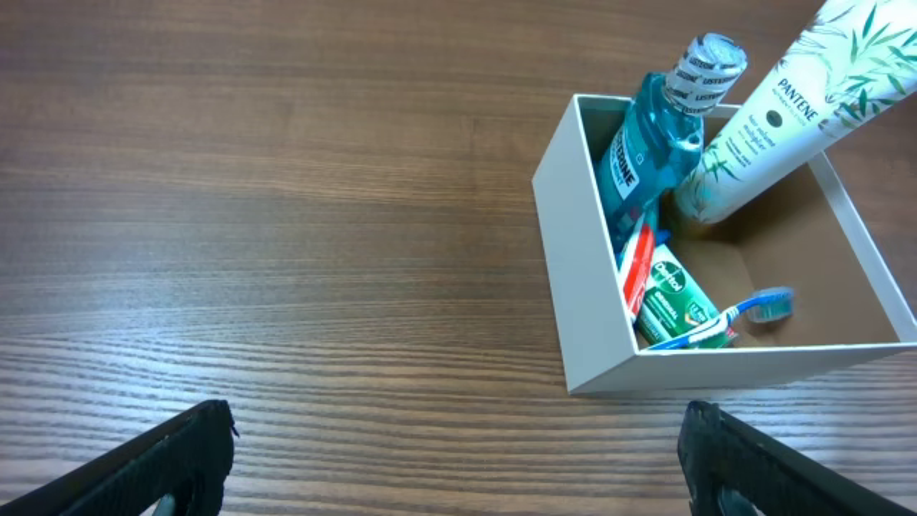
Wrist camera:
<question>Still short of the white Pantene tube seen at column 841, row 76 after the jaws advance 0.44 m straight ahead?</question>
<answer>no</answer>
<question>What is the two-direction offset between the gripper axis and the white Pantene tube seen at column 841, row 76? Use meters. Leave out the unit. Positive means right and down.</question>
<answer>0.220, -0.050</answer>
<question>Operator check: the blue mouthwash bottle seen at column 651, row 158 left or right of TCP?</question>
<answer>right</answer>
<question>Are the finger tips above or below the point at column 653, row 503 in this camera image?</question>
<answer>above</answer>
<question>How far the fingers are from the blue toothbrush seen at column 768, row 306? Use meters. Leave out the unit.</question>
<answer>0.346</answer>
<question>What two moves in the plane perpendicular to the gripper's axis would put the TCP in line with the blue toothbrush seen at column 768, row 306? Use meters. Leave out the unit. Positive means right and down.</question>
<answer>0.235, 0.113</answer>
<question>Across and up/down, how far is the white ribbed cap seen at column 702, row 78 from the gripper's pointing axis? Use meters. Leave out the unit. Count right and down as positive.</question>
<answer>0.131, -0.051</answer>
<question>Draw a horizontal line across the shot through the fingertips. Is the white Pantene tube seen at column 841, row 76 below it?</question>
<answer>no</answer>
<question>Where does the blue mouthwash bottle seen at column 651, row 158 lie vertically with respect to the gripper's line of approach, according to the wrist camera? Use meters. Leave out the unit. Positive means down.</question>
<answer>-0.003</answer>
